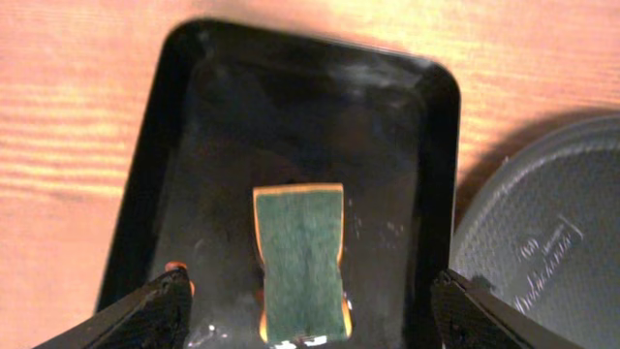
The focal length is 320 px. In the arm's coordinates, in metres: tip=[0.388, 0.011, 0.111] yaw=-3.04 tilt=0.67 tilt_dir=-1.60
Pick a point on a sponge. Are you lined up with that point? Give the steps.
Sponge: at (301, 256)
Where the gripper would land if lowered straight down: (294, 264)
Offset right in the picture ≈ 0.004 m
Offset up in the picture ≈ 0.005 m
Picture right, in the arm's axes = (cos(yaw), sin(yaw)) = (cos(-3.04), sin(-3.04)) = (-0.995, -0.101)
Picture up, in the arm's axes = (-sin(yaw), cos(yaw)) = (0.101, -0.995)
Move = offset right × picture right + offset up × picture up = 0.004 × (-0.995, -0.101) + 0.005 × (0.101, -0.995) = (-0.003, -0.005) m
New position = tip + move = (0.388, 0.011) + (-0.003, -0.005) = (0.385, 0.006) m
Length of the move = √((-0.003)² + (-0.005)²) = 0.006 m
Lined up (within 0.02 m)? 0.006 < 0.02, so yes
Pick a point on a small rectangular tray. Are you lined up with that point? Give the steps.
Small rectangular tray: at (195, 145)
Where the gripper would land if lowered straight down: (294, 264)
Offset right in the picture ≈ -0.070 m
Offset up in the picture ≈ 0.077 m
Picture right, in the arm's axes = (cos(yaw), sin(yaw)) = (cos(-3.04), sin(-3.04)) = (-0.995, -0.101)
Picture up, in the arm's axes = (-sin(yaw), cos(yaw)) = (0.101, -0.995)
Move = offset right × picture right + offset up × picture up = -0.070 × (-0.995, -0.101) + 0.077 × (0.101, -0.995) = (0.077, -0.070) m
New position = tip + move = (0.388, 0.011) + (0.077, -0.070) = (0.465, -0.059) m
Length of the move = √(0.077² + (-0.070)²) = 0.104 m
Lined up (within 0.02 m)? 0.104 ≥ 0.02, so no
